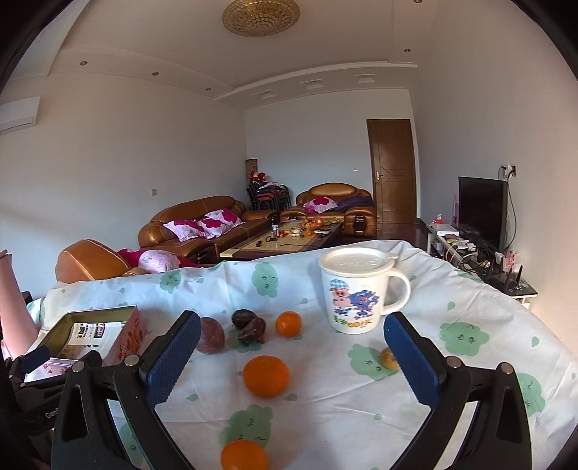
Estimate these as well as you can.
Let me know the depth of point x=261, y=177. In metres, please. roughly 4.304m
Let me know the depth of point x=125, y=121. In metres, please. roughly 1.906m
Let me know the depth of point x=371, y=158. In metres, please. roughly 3.895m
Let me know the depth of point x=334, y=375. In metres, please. roughly 0.211m
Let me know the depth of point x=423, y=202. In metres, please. roughly 3.645m
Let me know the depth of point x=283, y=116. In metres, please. roughly 4.120m
